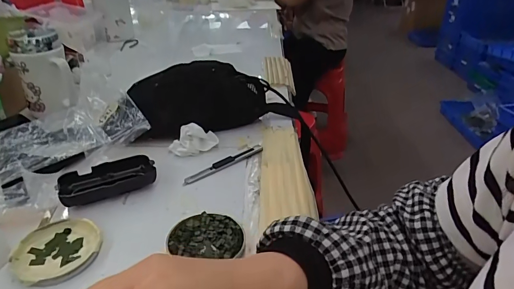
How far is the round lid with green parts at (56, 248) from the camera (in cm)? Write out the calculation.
Edges: (11, 271), (101, 233)
Actual span ≈ 9.8 cm
Span in pixels = √((101 - 11)² + (271 - 233)²) = 98 px
Focal length ≈ 360 px
Distance from the camera = focal length × actual span / span in pixels = 360 × 9.8 / 98 = 36.0 cm
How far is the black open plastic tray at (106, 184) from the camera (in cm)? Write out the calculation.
Edges: (58, 194), (155, 167)
Actual span ≈ 12.6 cm
Span in pixels = √((155 - 58)² + (194 - 167)²) = 101 px
Distance from the camera = focal length × actual span / span in pixels = 360 × 12.6 / 101 = 44.9 cm
